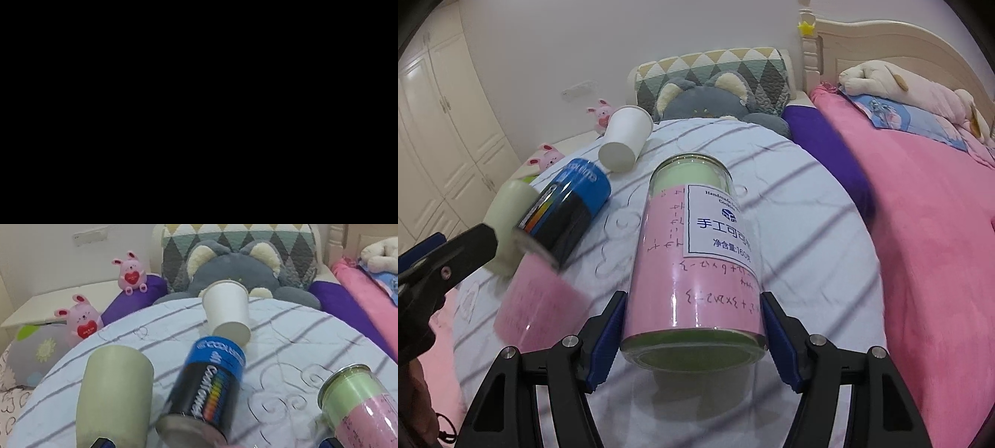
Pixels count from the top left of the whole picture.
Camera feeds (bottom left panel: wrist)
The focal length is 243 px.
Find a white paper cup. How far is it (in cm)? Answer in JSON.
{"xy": [227, 311], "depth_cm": 30.8}
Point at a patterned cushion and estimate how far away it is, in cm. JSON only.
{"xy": [237, 232], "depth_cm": 88.8}
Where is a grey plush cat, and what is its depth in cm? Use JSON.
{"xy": [233, 268], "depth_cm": 82.5}
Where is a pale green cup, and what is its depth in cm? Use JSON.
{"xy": [114, 398], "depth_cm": 19.6}
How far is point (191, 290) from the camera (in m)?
0.88
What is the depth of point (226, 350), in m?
0.24
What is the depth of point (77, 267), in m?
1.21
